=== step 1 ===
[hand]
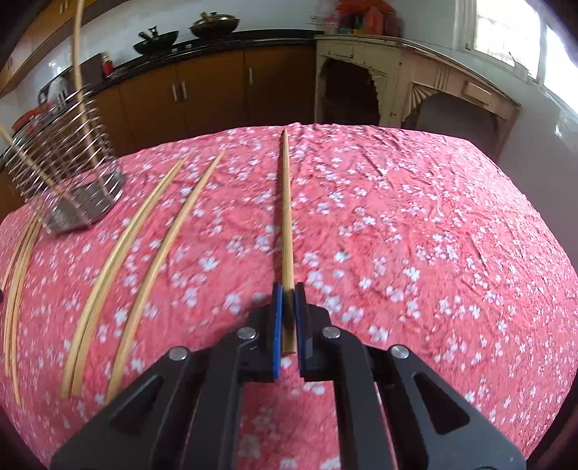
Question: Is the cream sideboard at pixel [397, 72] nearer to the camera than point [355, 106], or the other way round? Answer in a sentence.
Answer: Checking point [355, 106] against the cream sideboard at pixel [397, 72], the one with less depth is the cream sideboard at pixel [397, 72].

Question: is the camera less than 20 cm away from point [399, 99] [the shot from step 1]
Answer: No.

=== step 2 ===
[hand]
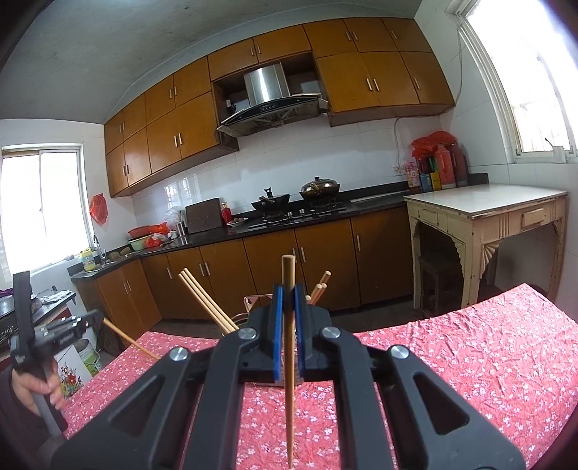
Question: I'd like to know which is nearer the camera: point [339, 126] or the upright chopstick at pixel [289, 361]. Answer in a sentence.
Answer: Between point [339, 126] and the upright chopstick at pixel [289, 361], the one closer to the camera is the upright chopstick at pixel [289, 361].

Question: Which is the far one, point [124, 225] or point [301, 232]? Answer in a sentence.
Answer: Comparing point [301, 232] and point [124, 225], the more distant object is point [124, 225].

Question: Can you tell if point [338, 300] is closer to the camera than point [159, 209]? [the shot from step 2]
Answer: Yes.

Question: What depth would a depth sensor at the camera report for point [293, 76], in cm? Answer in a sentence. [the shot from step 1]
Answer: From where the picture was taken, point [293, 76] is about 102.0 cm away.

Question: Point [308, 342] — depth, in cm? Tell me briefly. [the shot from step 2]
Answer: Point [308, 342] has a depth from the camera of 7.6 cm.

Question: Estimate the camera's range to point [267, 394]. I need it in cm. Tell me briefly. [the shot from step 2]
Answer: The range from the camera to point [267, 394] is 33.0 cm.

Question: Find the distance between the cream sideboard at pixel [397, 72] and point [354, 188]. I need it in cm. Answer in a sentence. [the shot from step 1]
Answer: The 3D distance between the cream sideboard at pixel [397, 72] and point [354, 188] comes to 49.2 cm.

